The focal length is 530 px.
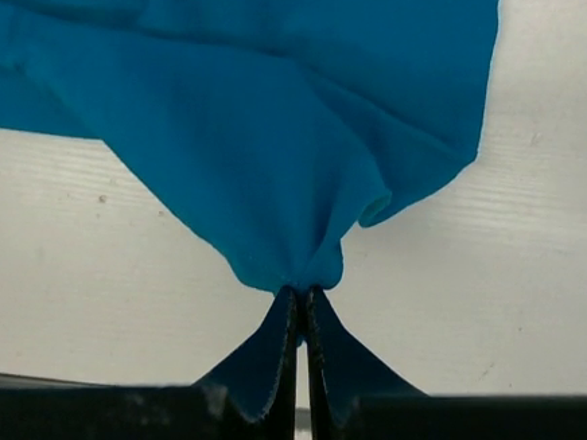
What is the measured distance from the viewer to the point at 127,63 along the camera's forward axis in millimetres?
232

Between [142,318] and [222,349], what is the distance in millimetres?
47

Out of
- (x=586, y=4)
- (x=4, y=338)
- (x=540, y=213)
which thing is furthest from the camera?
(x=4, y=338)

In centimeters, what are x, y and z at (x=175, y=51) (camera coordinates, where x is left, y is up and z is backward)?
(5.1, 7.3, -23.2)

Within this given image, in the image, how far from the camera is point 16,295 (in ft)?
0.969

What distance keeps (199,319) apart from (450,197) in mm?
144

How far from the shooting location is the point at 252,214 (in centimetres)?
21.6

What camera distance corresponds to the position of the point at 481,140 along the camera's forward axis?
236 mm

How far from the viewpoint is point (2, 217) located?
0.281m

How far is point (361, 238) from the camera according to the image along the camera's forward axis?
258 millimetres

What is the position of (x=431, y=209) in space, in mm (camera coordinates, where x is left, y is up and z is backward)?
(-65, 5, -249)

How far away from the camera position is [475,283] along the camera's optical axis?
0.844ft

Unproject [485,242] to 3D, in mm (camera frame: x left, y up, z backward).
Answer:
(-92, -11, -250)

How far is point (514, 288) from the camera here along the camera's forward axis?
25.5 cm

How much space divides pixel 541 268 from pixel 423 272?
56 millimetres

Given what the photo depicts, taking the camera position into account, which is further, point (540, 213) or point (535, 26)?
point (540, 213)

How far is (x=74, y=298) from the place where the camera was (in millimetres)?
291

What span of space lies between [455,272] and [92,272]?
0.618 ft

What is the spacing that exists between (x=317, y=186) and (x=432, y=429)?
18.5 cm

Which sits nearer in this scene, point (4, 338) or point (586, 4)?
point (586, 4)

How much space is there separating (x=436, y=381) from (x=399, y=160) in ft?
0.407

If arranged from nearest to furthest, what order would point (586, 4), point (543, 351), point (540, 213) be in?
point (586, 4) < point (540, 213) < point (543, 351)

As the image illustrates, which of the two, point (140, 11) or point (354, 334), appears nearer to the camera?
point (140, 11)
